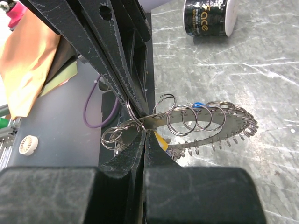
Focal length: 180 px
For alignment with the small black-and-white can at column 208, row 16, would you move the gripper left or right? From the hand's current position, the small black-and-white can at column 208, row 16 is to the right.
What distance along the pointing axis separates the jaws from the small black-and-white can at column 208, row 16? The gripper's remaining advance to be level with the small black-and-white can at column 208, row 16 is 34.4 centimetres.
